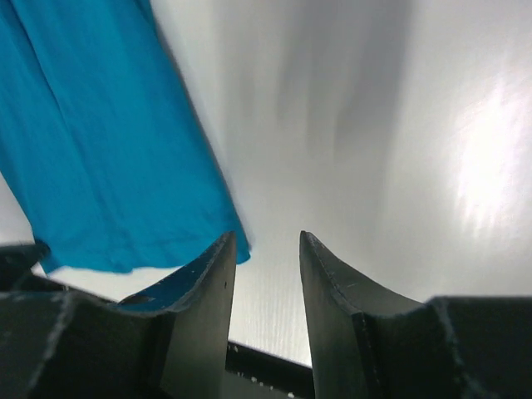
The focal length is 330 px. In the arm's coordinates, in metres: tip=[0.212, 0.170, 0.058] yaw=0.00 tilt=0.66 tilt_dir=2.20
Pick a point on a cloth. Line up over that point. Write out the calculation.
Cloth: pixel (108, 165)
Going straight down, the gripper lands at: (299, 206)
Gap right in the picture ≈ -0.144 m
Gap up in the picture ≈ 0.011 m
Picture right, in the arm's axes = (cos(yaw), sin(yaw)) = (cos(0.00), sin(0.00)) = (1.000, 0.000)
Picture up, in the arm's axes = (-sin(yaw), cos(yaw)) = (0.000, 1.000)
Move = gap right · picture right + gap up · picture up = -0.144 · (1.000, 0.000) + 0.011 · (0.000, 1.000) = (-0.144, 0.011) m
Target = tip + move = (0.212, 0.170) + (-0.144, 0.011) = (0.068, 0.181) m
Length of the move = √((-0.144)² + 0.011²) = 0.144 m
Lined up to begin with (within 0.02 m)? 0.144 ≥ 0.02, so no
